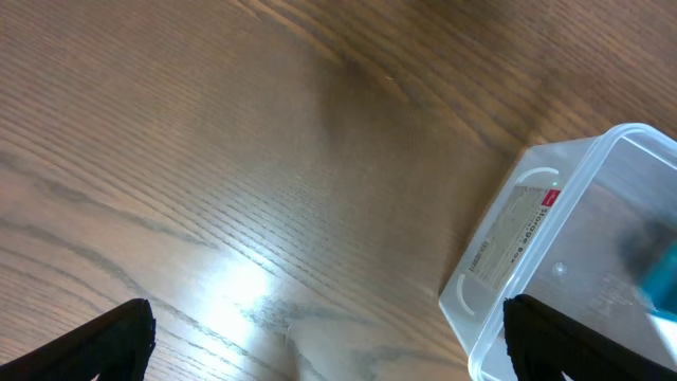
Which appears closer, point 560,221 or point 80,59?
point 560,221

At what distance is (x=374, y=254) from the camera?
29.7 cm

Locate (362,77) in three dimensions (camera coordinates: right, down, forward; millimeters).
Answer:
(17, -93, 282)

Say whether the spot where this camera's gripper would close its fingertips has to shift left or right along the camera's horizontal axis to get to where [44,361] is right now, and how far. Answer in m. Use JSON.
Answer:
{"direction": "left", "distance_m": 0.053}

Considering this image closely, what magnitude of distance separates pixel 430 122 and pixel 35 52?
0.32 metres

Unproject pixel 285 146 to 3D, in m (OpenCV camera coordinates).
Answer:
(-0.046, -0.037, 0.284)

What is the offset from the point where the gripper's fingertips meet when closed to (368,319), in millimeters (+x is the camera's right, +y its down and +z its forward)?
(25, 79, 207)

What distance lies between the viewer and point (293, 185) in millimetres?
287

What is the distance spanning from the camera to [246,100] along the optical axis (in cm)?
27.8

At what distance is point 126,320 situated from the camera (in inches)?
3.25

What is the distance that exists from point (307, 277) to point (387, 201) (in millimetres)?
95

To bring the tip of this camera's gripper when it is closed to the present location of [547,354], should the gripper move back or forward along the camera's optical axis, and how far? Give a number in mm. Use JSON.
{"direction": "back", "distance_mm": 18}

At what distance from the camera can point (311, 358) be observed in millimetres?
303

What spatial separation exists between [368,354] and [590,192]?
24.4 cm

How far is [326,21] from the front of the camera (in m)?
0.28

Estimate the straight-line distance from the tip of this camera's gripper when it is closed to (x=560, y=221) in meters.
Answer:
0.17

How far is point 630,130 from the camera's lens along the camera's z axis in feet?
0.65

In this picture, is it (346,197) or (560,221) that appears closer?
(560,221)

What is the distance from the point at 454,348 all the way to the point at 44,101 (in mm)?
401

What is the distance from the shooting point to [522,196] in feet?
0.85

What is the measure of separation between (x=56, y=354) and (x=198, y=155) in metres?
0.23

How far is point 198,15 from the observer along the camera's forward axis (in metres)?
0.27

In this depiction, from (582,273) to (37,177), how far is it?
0.47m

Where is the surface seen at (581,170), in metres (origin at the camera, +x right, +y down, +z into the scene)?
(0.142, -0.012, 0.202)

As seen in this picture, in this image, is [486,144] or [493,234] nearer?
[493,234]
